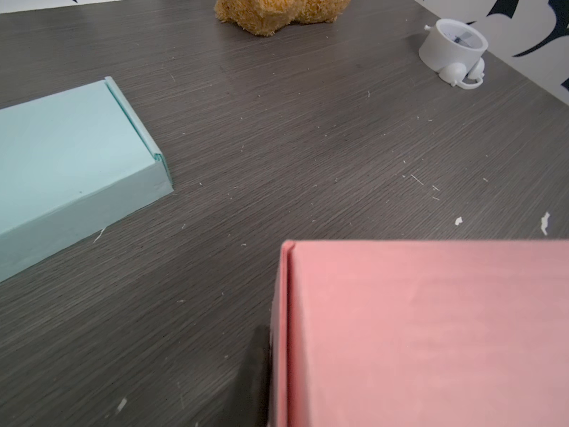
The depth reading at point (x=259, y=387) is 6.5 centimeters.
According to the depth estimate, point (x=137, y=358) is 15.9 centimeters from the camera.
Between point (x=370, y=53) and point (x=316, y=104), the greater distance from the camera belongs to point (x=370, y=53).
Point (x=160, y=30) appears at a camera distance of 31.8 centimeters.
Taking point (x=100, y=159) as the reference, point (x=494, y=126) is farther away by 17.5 centimeters.
